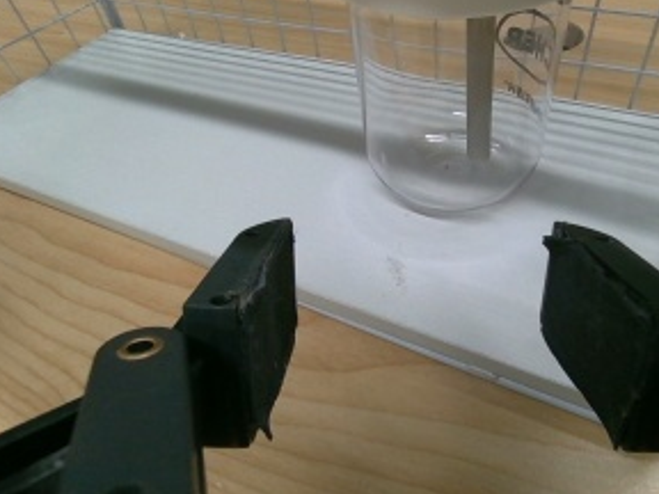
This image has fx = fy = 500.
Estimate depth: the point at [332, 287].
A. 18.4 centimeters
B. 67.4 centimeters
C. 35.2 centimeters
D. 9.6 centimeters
A.
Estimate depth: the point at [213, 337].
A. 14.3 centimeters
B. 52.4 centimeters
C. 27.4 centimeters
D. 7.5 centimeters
D.
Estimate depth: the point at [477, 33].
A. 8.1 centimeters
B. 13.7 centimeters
B.
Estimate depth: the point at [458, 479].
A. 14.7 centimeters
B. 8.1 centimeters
A.
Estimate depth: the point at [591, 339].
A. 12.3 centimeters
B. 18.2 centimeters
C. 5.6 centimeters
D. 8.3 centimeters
D.
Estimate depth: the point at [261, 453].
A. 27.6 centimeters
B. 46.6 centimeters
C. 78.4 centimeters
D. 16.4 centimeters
D.
